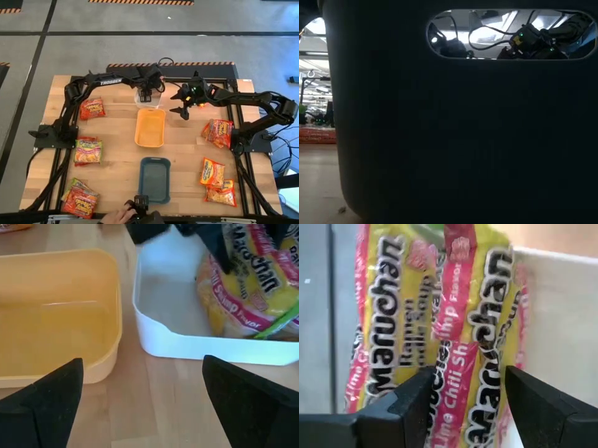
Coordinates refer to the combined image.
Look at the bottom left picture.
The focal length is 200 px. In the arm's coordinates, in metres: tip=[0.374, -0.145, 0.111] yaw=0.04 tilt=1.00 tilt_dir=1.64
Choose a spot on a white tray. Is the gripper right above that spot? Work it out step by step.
White tray: at (202, 345)
Going straight down, the gripper lands at: (137, 423)
Offset right in the picture ≈ 0.064 m
Offset up in the picture ≈ 0.058 m
Picture right, in the arm's axes = (cos(yaw), sin(yaw)) = (cos(0.04), sin(0.04)) = (0.999, 0.040)
Picture up, in the arm's axes = (-sin(yaw), cos(yaw)) = (-0.040, 0.999)
Move = offset right × picture right + offset up × picture up = 0.064 × (0.999, 0.040) + 0.058 × (-0.040, 0.999) = (0.062, 0.061) m
Goal = tip + move = (0.374, -0.145) + (0.062, 0.061) = (0.436, -0.084) m
Distance to move = √(0.062² + 0.061²) = 0.087 m
Lined up (within 0.02 m)? 0.087 ≥ 0.02, so no
